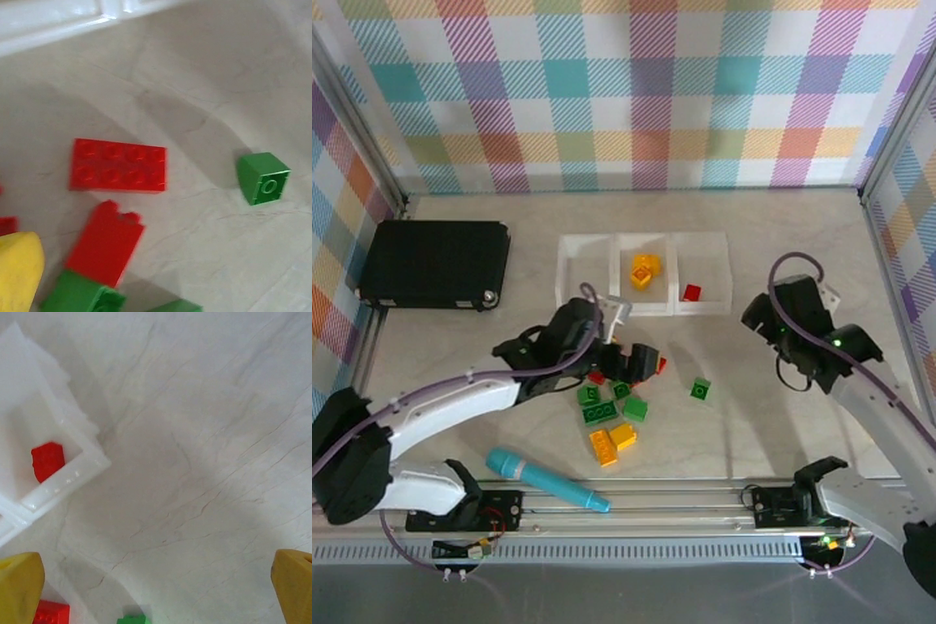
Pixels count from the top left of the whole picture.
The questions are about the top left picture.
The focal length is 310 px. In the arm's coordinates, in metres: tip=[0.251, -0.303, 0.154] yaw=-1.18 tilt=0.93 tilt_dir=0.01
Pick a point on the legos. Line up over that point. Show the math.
Legos: pixel (117, 166)
Spot straight below the gripper: (118, 253)
Offset right in the picture: about -0.003 m
Offset up in the picture: about 0.054 m
Picture right, in the arm's axes = (cos(yaw), sin(yaw)) = (cos(-1.18), sin(-1.18)) = (0.381, -0.925)
Picture up, in the arm's axes = (-sin(yaw), cos(yaw)) = (0.925, 0.381)
Move = offset right * picture right + offset up * picture up = -0.003 * (0.381, -0.925) + 0.054 * (0.925, 0.381) = (0.049, 0.023) m
Goal = tip + move = (0.251, -0.303) + (0.049, 0.023) = (0.300, -0.280) m
Length of the move = sqrt(0.049^2 + 0.023^2) = 0.054 m
Lined up before moving (within 0.02 m)? 0.054 >= 0.02, so no
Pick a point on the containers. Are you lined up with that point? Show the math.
Containers: pixel (33, 19)
Spot straight below the gripper: (118, 253)
Offset right in the picture: about -0.066 m
Offset up in the picture: about 0.133 m
Picture right, in the arm's axes = (cos(yaw), sin(yaw)) = (cos(-1.18), sin(-1.18)) = (0.381, -0.925)
Picture up, in the arm's axes = (-sin(yaw), cos(yaw)) = (0.925, 0.381)
Move = offset right * picture right + offset up * picture up = -0.066 * (0.381, -0.925) + 0.133 * (0.925, 0.381) = (0.098, 0.112) m
Goal = tip + move = (0.251, -0.303) + (0.098, 0.112) = (0.349, -0.191) m
Length of the move = sqrt(0.098^2 + 0.112^2) = 0.149 m
Lined up (within 0.02 m)? 0.149 >= 0.02, so no
